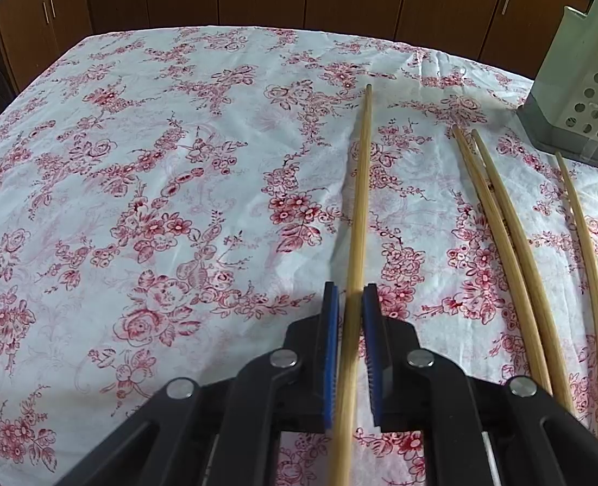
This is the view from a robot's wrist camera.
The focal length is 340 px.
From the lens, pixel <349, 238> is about 15 cm away.
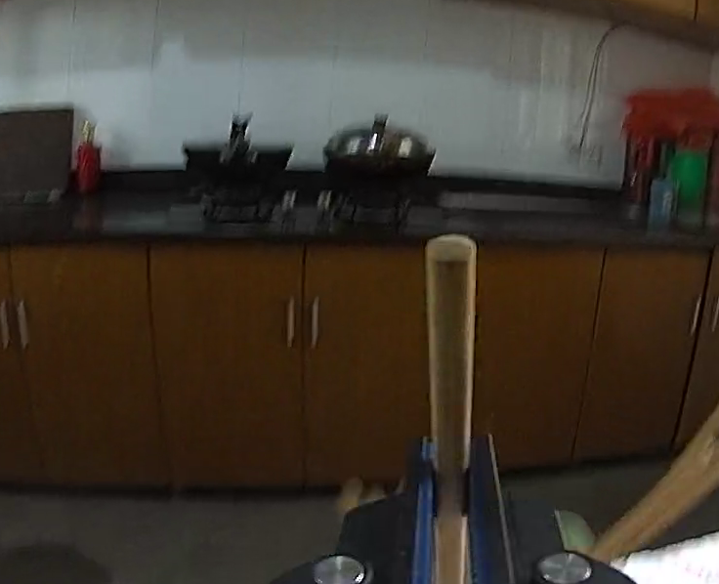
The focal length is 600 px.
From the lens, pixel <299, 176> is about 175 cm away.
